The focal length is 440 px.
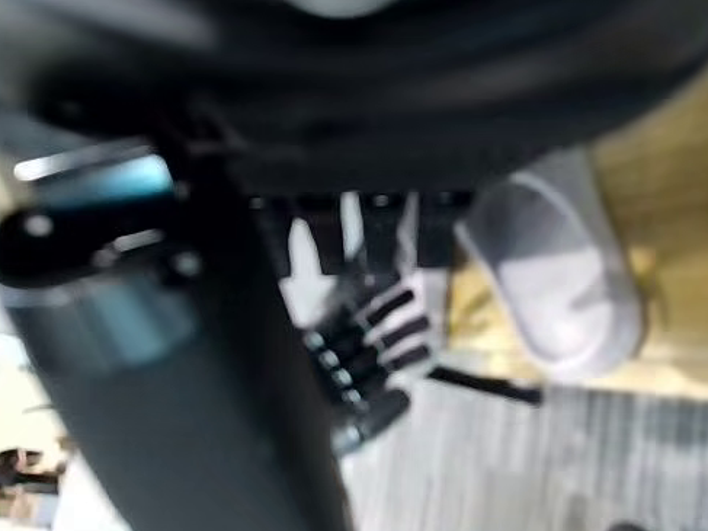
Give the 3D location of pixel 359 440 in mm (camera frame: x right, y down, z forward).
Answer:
(5, 129, 324)

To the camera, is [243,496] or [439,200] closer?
[243,496]

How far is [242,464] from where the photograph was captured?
0.212 ft

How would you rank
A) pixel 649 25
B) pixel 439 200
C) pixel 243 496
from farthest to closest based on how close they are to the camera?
pixel 439 200
pixel 243 496
pixel 649 25

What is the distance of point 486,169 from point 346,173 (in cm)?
2.1

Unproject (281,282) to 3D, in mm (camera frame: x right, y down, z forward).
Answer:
(-11, 3, 71)

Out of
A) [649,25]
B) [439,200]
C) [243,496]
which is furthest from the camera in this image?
[439,200]

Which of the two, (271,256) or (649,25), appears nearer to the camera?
(649,25)

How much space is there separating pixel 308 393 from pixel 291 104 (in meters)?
0.04

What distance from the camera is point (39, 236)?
5.7 cm

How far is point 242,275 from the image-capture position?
6.2 cm

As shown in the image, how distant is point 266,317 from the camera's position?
0.07 meters

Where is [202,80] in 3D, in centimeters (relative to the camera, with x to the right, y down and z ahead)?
(-1.7, -2.1, 5.3)

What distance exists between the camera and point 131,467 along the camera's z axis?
6.3 cm

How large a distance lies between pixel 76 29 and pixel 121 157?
0.01 meters

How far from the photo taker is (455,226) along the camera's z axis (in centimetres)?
12.4

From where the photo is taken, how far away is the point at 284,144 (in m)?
0.06

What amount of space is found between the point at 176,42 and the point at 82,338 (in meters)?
0.04

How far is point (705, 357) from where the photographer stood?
235 millimetres

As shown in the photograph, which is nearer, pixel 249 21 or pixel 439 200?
pixel 249 21

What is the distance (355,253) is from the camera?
0.743 feet

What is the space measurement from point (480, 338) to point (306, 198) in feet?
1.01

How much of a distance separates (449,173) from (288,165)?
0.080 ft
